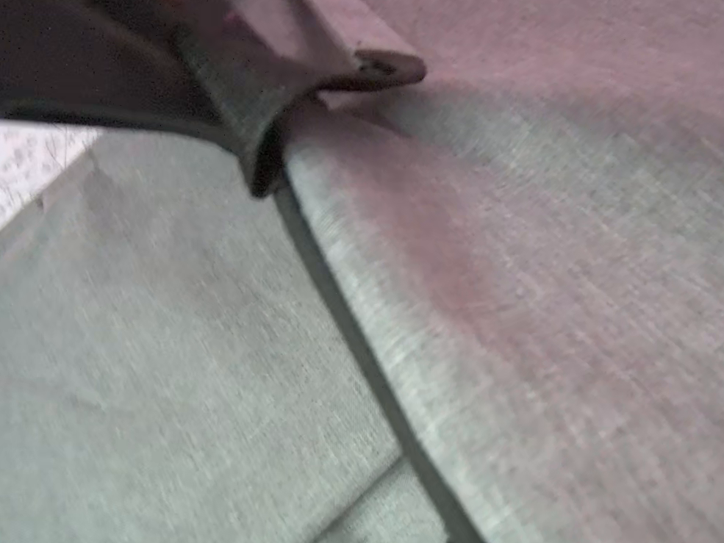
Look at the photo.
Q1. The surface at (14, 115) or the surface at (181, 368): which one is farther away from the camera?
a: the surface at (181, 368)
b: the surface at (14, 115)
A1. a

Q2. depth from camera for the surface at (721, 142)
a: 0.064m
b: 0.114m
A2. b

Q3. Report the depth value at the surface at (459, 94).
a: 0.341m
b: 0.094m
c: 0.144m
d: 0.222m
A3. c

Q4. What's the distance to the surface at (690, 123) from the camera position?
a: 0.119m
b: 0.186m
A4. a

